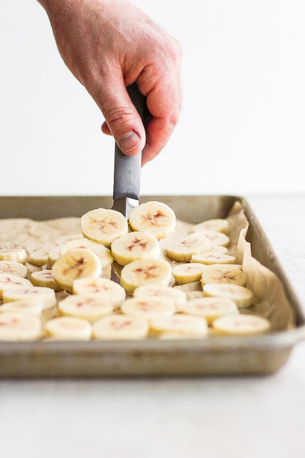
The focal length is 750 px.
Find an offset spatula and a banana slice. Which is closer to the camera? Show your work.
Offset spatula: pixel (128, 165), depth ≈ 50.4 cm
Banana slice: pixel (210, 308), depth ≈ 41.5 cm
Comparison: 41.5 < 50.4
Closer to the camera: banana slice
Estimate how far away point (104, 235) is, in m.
0.488
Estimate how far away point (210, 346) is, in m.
0.356
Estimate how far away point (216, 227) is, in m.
0.572
